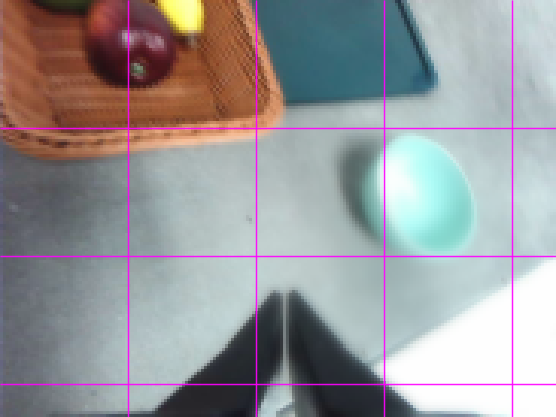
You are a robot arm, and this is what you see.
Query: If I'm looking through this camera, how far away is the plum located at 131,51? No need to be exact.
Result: 28 centimetres
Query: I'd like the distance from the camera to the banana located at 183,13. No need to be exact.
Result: 32 centimetres
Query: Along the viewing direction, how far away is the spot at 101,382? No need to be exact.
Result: 26 centimetres
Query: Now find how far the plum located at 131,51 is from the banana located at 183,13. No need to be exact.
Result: 7 centimetres
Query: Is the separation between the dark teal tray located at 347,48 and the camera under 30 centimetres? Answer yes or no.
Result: no
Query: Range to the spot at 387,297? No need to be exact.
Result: 39 centimetres
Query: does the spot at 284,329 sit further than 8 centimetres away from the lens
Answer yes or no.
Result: yes
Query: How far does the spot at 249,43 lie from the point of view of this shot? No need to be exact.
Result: 32 centimetres
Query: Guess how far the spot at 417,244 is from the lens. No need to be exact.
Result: 39 centimetres
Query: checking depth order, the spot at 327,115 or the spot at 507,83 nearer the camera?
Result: the spot at 327,115
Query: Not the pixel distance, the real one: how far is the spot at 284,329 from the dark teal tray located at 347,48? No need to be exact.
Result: 39 centimetres
